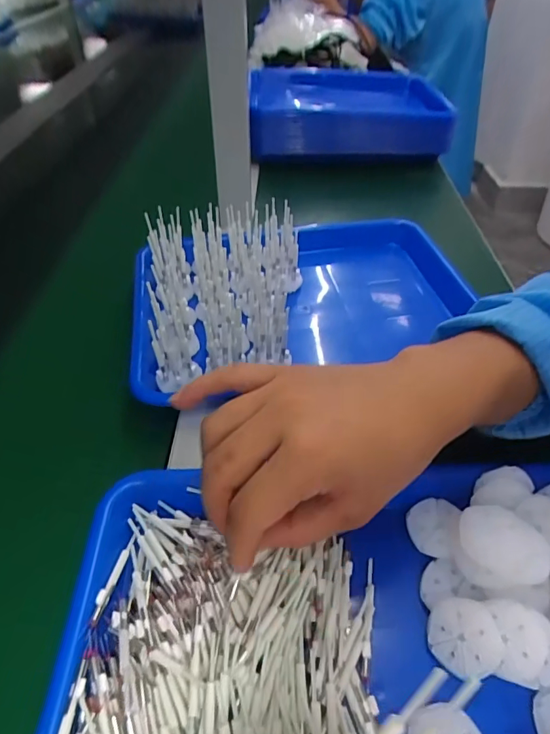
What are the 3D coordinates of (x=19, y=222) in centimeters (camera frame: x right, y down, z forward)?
(-69.0, -39.0, 126.0)

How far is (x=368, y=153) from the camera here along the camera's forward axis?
740mm

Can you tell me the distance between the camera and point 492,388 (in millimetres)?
268

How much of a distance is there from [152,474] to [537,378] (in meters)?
0.258

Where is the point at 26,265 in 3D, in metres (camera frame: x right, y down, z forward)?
(-0.704, -0.287, 1.323)

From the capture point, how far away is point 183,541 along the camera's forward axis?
0.280 m

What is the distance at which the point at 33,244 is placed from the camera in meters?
1.301

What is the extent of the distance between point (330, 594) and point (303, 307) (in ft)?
0.938

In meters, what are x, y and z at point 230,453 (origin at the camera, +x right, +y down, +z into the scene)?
(-0.023, 0.044, 0.239)

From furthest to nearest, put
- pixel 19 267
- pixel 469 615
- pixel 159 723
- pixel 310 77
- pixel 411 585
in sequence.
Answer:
1. pixel 19 267
2. pixel 310 77
3. pixel 411 585
4. pixel 469 615
5. pixel 159 723

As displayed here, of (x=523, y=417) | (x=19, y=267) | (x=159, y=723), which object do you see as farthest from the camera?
(x=19, y=267)

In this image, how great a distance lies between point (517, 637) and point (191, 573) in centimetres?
18.0

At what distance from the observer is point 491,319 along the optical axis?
0.304 meters

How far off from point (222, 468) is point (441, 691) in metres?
0.165

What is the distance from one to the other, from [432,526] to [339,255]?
1.182 ft

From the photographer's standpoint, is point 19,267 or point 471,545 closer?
point 471,545

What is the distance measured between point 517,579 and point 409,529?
64 millimetres

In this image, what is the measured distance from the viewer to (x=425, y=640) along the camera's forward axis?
265 millimetres

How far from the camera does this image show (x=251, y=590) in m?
0.272

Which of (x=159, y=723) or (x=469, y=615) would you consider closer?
(x=159, y=723)

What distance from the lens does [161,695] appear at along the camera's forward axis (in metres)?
0.235

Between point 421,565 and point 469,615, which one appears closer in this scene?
point 469,615

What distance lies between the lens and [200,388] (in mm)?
277
